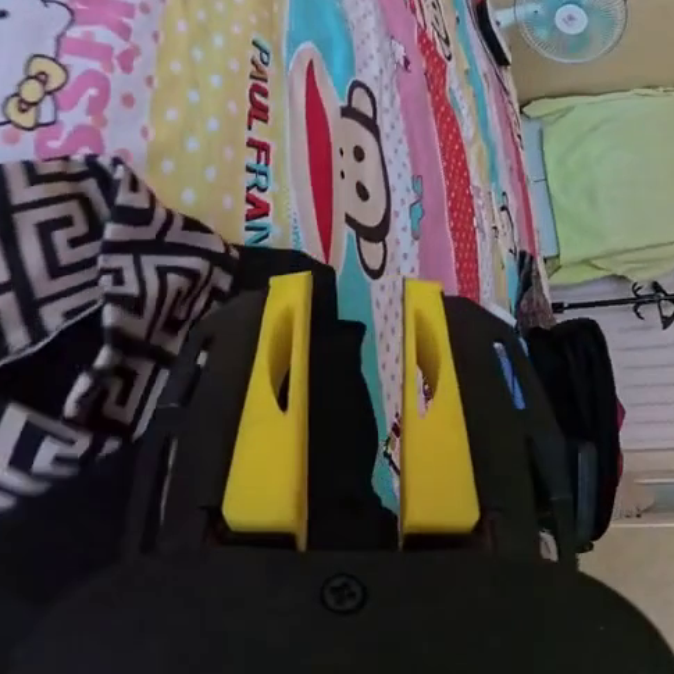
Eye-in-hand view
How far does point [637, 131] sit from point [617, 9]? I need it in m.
1.057 m
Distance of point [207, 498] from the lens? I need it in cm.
6.8 cm
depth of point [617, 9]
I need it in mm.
616 mm
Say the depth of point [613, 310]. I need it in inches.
70.9 in
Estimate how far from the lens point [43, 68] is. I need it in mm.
112 mm
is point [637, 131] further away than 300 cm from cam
No
